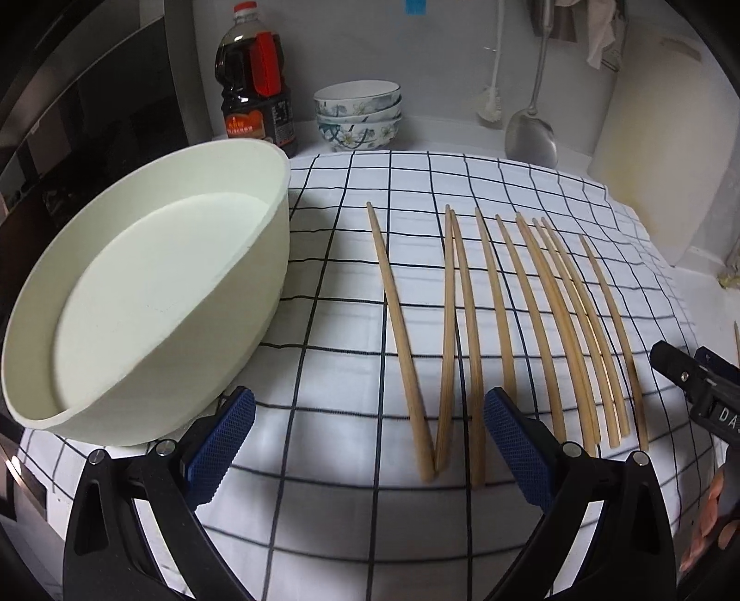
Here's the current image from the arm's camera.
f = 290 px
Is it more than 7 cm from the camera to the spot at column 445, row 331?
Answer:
Yes.
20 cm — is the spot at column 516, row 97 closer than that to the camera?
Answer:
No.
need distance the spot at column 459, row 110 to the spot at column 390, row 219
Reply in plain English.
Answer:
The spot at column 390, row 219 lies at a distance from the spot at column 459, row 110 of about 29.6 cm.
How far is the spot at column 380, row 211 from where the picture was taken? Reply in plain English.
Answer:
The scene depth at the spot at column 380, row 211 is 26.0 cm.
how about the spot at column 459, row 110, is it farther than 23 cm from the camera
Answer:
Yes.
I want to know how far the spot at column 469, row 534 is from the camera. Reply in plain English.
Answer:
In camera coordinates, the spot at column 469, row 534 has a depth of 9.9 cm.
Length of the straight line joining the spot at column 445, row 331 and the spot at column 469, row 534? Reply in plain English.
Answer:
The direct distance between the spot at column 445, row 331 and the spot at column 469, row 534 works out to 12.3 cm.
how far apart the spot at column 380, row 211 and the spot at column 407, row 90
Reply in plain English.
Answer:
Measured point to point, the spot at column 380, row 211 and the spot at column 407, row 90 are 26.8 cm apart.
